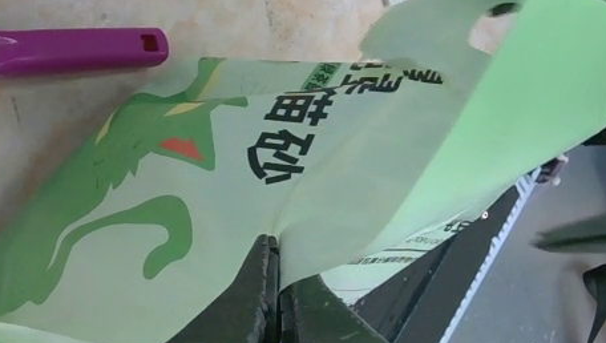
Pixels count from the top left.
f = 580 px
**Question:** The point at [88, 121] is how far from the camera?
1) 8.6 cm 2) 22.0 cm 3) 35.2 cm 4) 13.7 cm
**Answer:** 3

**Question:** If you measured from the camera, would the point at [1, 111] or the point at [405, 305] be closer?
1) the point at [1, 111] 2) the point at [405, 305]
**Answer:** 1

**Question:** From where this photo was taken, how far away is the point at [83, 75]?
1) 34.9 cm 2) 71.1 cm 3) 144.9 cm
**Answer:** 1

